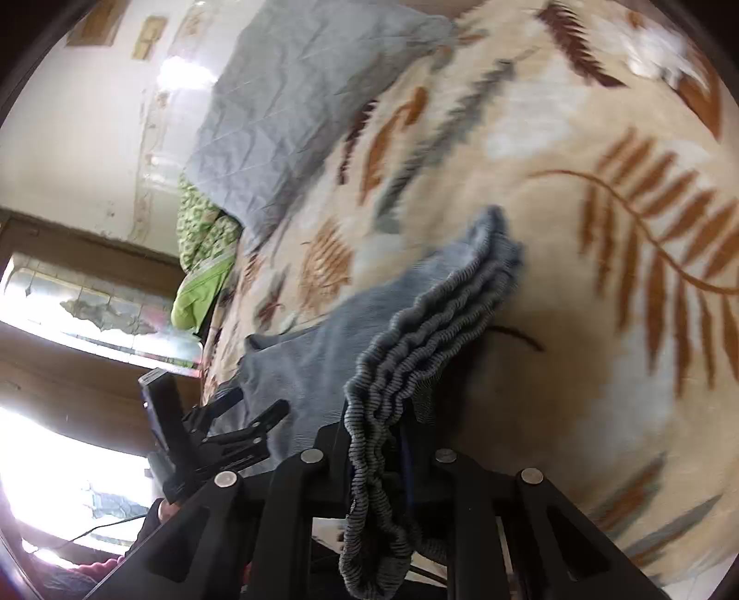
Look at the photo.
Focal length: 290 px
### Please determine how far apart the surface at (281, 448) and the surface at (317, 383) are. A rough figure will do. Tell me briefly.
About 9cm, straight-line.

### Find the distance between the surface at (281, 448) and the camera. A rough figure will do. Tell me briefly.
Approximately 26cm.

### Using depth, how far is the surface at (198, 451) from the surface at (585, 233)? A rough figure will do. Answer in a sentence.
They're about 33cm apart.

### Guess how far the surface at (252, 483) is from the lens. A rough figure will do. Tell me briefly.
7cm, roughly.

### How far away does the surface at (317, 383) sit from the point where this was shot? A rough figure will do. Answer in a sentence.
Its depth is about 25cm.

### Camera-to-surface at (198, 451) range? A rough figure will do. Tell me briefly.
Approximately 20cm.

